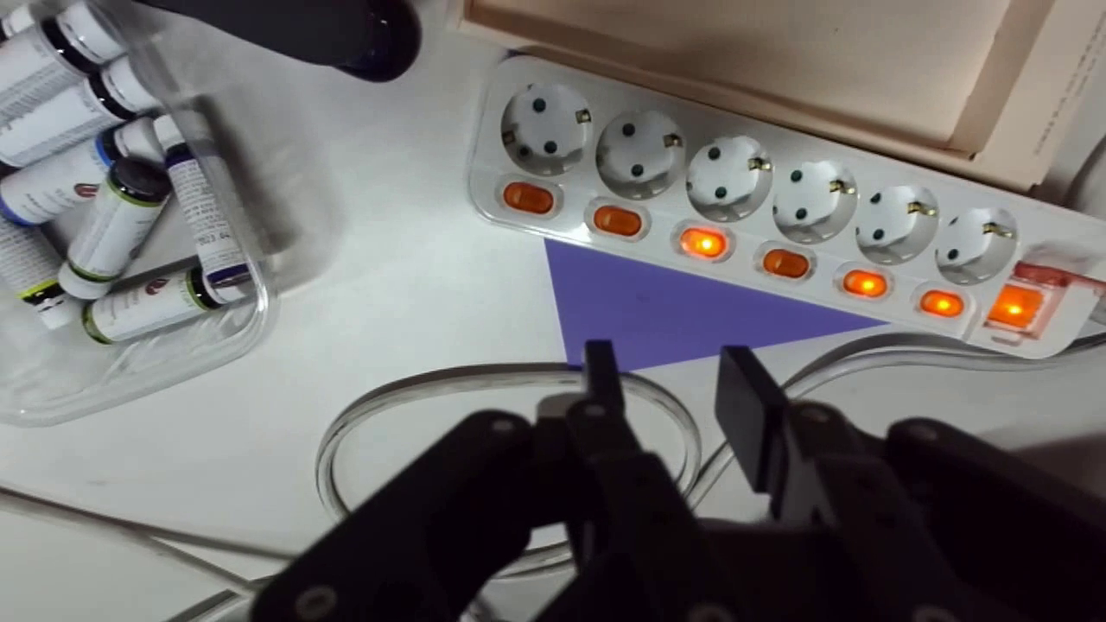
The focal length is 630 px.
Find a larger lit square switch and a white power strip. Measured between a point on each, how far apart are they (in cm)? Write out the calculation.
Larger lit square switch: at (1016, 306), depth ≈ 31.5 cm
White power strip: at (484, 178), depth ≈ 27.8 cm
Gap in the image plane ≈ 26.6 cm
Depth gap = 31.5 - 27.8 = 3.7 cm
Total distance = √(gap in the image plane² + depth gap²) = √(26.6² + 3.7²) = 26.9 cm
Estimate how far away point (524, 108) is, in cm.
28.1
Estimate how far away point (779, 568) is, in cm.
8.8
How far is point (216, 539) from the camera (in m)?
0.387
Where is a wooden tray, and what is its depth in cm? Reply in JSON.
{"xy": [993, 86], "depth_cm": 29.7}
